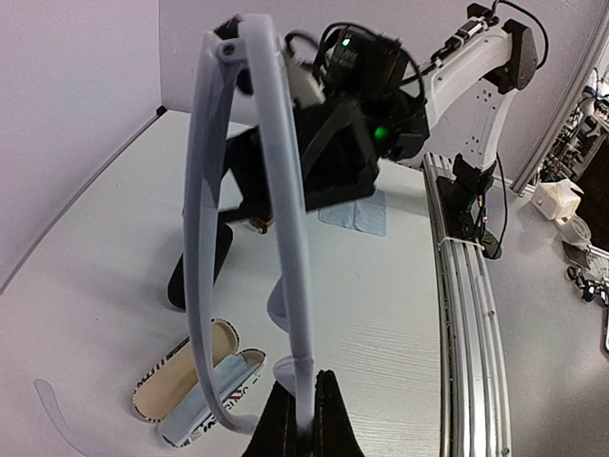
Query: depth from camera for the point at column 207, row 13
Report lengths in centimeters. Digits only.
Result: 64.7
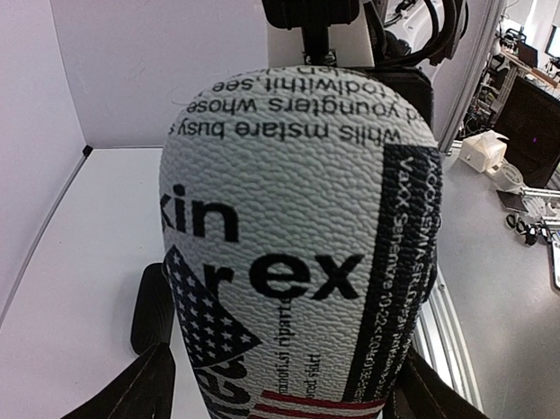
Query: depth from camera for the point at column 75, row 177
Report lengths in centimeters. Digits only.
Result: 65.4
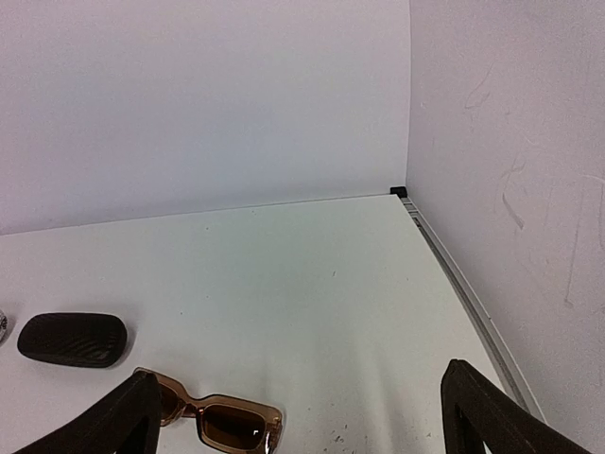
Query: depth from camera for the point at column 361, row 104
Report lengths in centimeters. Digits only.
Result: 51.1
